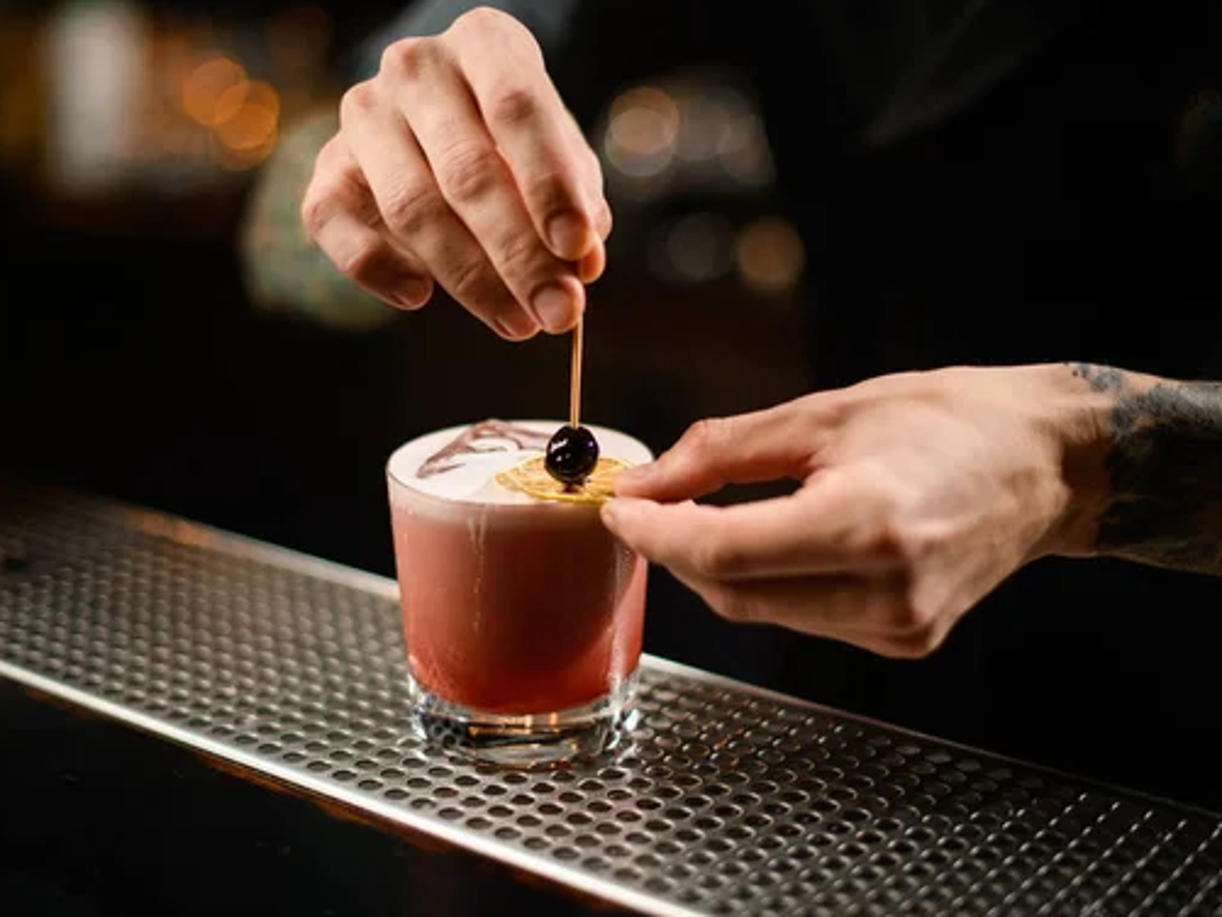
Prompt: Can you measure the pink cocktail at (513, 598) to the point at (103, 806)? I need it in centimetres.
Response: About 14.7 centimetres.

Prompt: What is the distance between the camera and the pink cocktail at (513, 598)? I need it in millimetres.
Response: About 708 millimetres.

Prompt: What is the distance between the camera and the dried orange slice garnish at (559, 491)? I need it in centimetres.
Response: About 70.7 centimetres.

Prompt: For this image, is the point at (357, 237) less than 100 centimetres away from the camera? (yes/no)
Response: Yes.

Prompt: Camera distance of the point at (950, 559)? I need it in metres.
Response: About 0.629 metres.

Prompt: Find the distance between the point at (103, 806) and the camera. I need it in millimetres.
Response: About 696 millimetres.

